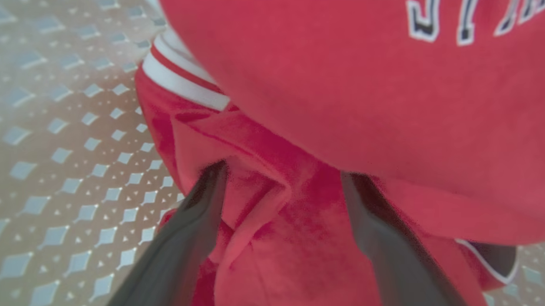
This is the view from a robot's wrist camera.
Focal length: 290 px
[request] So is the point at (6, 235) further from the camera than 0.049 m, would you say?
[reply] yep
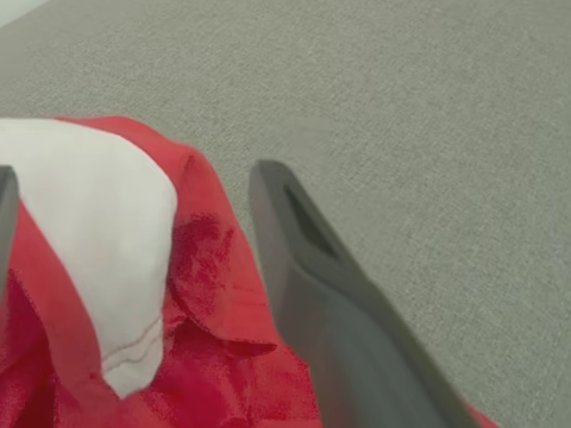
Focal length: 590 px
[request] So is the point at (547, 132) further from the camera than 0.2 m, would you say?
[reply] yep
